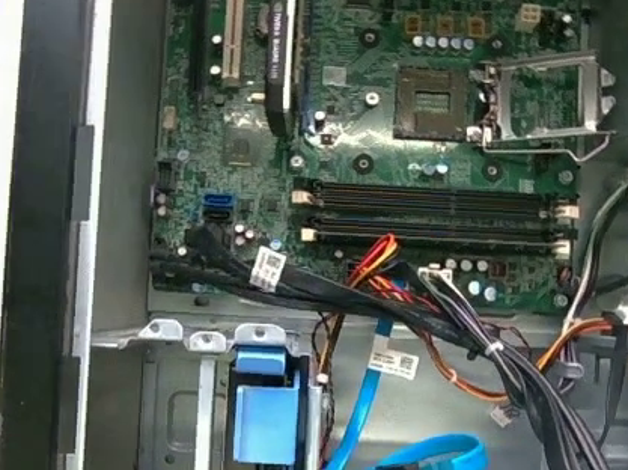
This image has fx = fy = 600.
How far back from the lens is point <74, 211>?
19.5 cm
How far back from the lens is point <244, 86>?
35.8 cm
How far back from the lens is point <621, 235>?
35.8 cm
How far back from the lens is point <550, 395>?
26.6 cm
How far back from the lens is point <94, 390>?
26.6 cm
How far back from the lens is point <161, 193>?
34.7 cm
